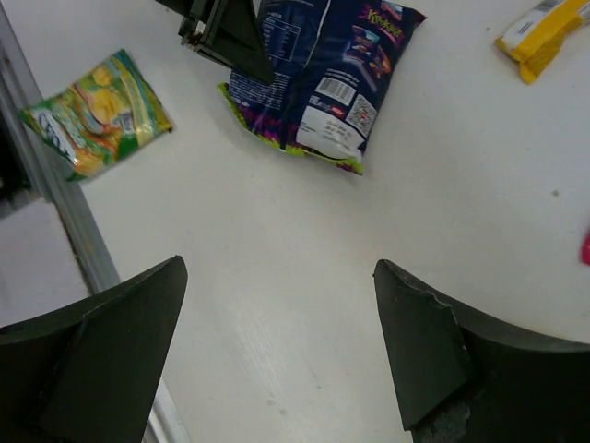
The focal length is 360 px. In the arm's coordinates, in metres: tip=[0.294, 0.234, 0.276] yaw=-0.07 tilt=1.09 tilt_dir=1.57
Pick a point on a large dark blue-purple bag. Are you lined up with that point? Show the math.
Large dark blue-purple bag: pixel (335, 50)
Where the gripper would land if lowered straight down: (319, 287)
Error right in the picture ≈ 0.022 m
Error up in the picture ≈ 0.233 m
Picture right, in the arm's axes = (cos(yaw), sin(yaw)) = (cos(-0.07), sin(-0.07)) = (0.998, -0.070)
Picture up, in the arm's axes = (-sin(yaw), cos(yaw)) = (0.070, 0.998)
Move = error right × picture right + error up × picture up = 0.022 × (0.998, -0.070) + 0.233 × (0.070, 0.998) = (0.038, 0.231) m
New position = tip + move = (0.294, 0.234) + (0.038, 0.231) = (0.332, 0.465) m
Length of the move = √(0.038² + 0.231²) = 0.234 m
Lined up (within 0.02 m)? 0.234 ≥ 0.02, so no
